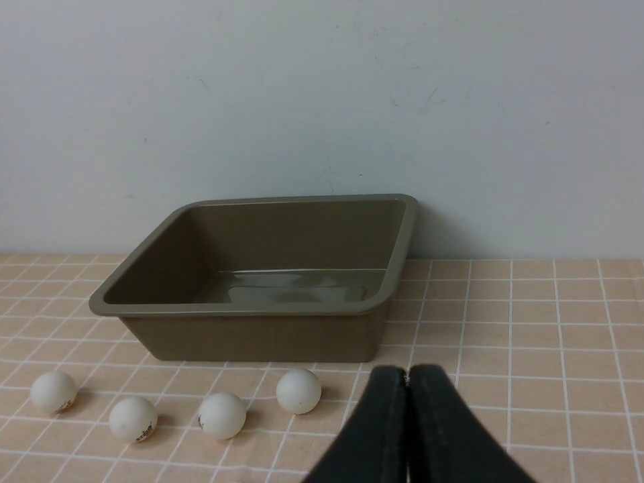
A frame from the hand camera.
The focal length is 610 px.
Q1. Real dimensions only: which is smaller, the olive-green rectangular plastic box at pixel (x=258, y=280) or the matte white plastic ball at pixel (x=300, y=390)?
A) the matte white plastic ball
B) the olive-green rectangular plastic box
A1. A

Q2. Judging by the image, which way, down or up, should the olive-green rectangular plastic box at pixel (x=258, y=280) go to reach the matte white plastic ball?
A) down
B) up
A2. A

